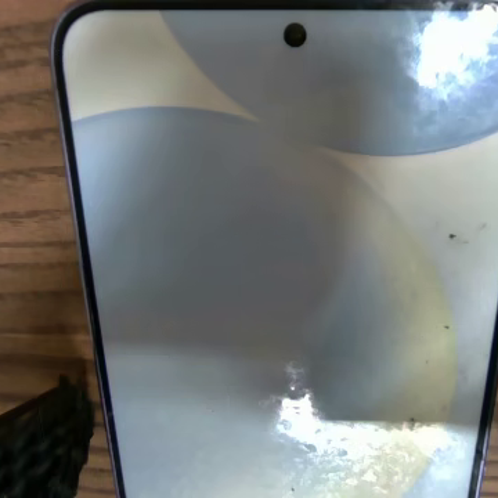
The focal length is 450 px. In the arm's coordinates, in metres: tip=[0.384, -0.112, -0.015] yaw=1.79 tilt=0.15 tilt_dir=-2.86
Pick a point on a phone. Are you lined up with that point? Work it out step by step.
Phone: at (300, 139)
Where the gripper would land: (299, 408)
Gap right in the picture ~ 0.000 m
Gap up in the picture ~ 0.055 m
Picture right, in the arm's axes = (cos(yaw), sin(yaw)) = (cos(1.79), sin(1.79)) = (-0.217, 0.976)
Picture up, in the arm's axes = (-sin(yaw), cos(yaw)) = (-0.976, -0.217)
Move = gap right * picture right + gap up * picture up = 0.000 * (-0.217, 0.976) + 0.055 * (-0.976, -0.217) = (-0.054, -0.012) m
New position = tip + move = (0.384, -0.112) + (-0.054, -0.012) = (0.330, -0.124) m
Length of the move = sqrt((-0.054)**2 + (-0.012)**2) = 0.055 m
Lined up (within 0.02 m)? 0.055 >= 0.02, so no
